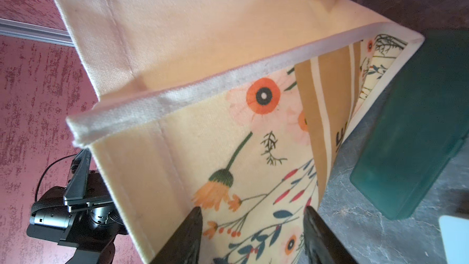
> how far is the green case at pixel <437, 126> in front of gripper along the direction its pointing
Estimated 90 mm.
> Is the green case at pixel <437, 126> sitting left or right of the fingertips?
Right, that's it.
